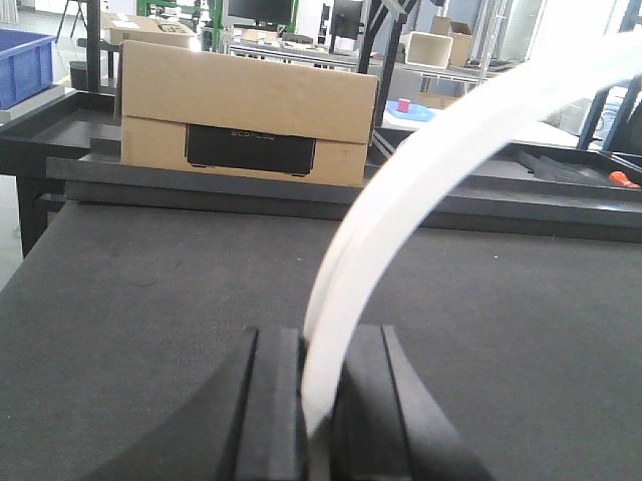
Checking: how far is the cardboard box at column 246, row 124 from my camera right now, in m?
0.912
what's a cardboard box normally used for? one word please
storage
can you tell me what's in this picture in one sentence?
a curved white tube-like object sticks up in front of a dark work surface, with a cardboard box and some cluttered tables behind it.
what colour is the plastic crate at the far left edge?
blue
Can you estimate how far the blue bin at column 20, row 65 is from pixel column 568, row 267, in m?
1.488
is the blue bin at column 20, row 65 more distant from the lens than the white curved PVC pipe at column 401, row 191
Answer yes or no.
yes
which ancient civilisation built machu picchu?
the inca
